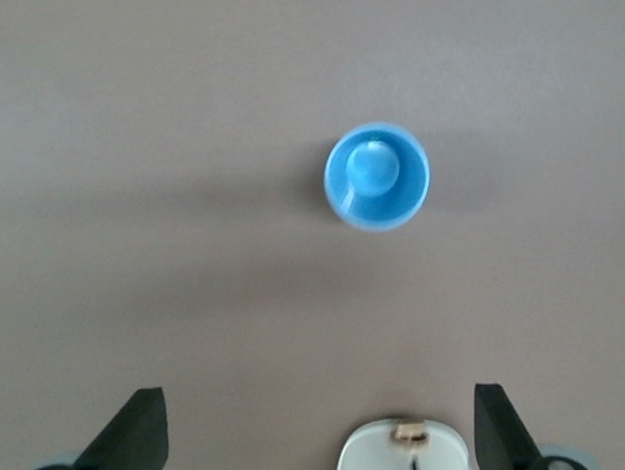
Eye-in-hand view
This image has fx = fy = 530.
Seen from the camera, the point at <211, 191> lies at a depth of 21 inches.
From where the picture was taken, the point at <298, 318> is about 22 inches away.
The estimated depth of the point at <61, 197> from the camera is 22 inches.
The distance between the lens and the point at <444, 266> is 21 inches.
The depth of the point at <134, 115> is 21 inches.
